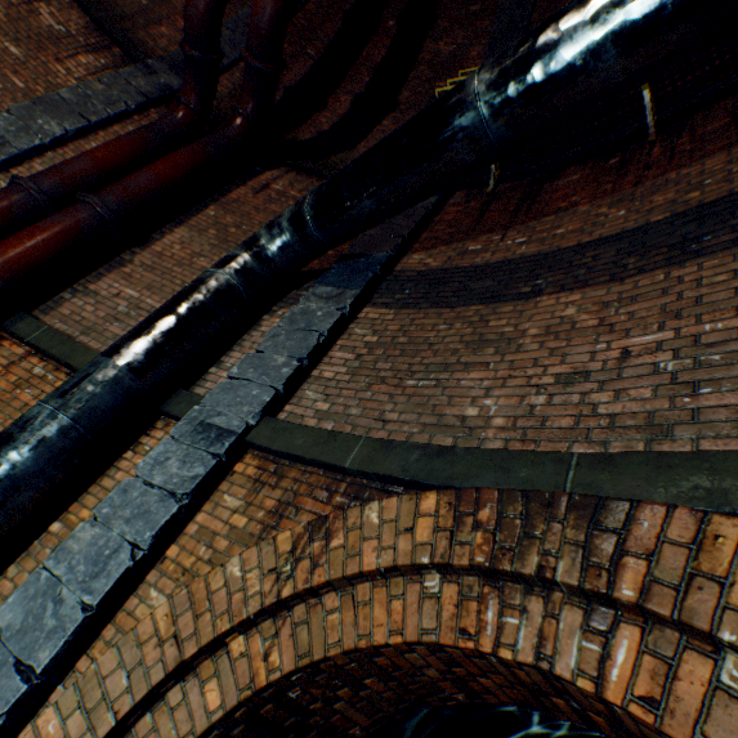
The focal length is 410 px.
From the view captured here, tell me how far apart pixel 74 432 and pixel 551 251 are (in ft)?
14.4

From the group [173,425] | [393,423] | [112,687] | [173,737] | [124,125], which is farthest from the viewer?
[124,125]

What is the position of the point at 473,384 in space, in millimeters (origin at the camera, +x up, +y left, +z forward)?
(-117, -755, 2979)

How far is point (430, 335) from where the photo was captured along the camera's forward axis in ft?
12.3

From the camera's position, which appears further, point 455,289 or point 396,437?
point 455,289

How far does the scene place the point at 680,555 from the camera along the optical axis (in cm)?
139

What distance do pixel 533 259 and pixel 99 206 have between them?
16.4ft

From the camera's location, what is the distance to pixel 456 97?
3049mm

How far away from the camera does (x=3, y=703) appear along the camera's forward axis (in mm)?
2178

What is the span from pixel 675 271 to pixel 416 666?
9.43 feet

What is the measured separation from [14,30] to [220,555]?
8757 mm

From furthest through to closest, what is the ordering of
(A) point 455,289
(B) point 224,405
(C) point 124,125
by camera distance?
(C) point 124,125 → (A) point 455,289 → (B) point 224,405

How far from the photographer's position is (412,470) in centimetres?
246

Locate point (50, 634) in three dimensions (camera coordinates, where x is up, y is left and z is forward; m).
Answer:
(-1.58, 1.89, 2.41)

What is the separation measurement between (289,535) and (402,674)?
3.09 feet

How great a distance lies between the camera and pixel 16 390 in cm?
422

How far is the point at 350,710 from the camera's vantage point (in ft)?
7.25

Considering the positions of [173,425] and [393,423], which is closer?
[393,423]

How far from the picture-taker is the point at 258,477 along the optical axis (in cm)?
314

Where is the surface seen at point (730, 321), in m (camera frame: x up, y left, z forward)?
(0.25, -1.90, 2.17)

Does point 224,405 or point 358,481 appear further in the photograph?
point 224,405

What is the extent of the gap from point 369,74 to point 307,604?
1002 cm

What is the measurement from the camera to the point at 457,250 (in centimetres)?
484
